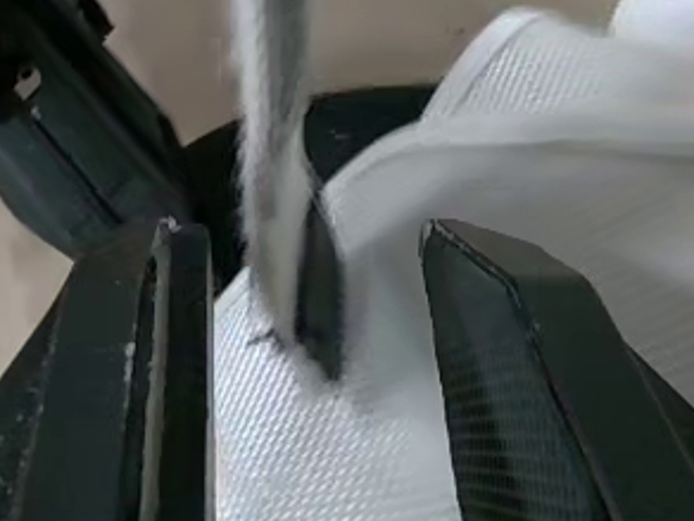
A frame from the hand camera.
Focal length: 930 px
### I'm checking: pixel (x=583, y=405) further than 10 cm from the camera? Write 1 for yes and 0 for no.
0

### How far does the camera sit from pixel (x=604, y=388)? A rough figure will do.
7 cm

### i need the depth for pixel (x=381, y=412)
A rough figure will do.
12 cm

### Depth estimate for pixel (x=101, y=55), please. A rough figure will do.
15 cm

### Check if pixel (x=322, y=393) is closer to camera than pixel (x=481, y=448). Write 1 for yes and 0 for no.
0

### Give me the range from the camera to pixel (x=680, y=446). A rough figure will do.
7 cm

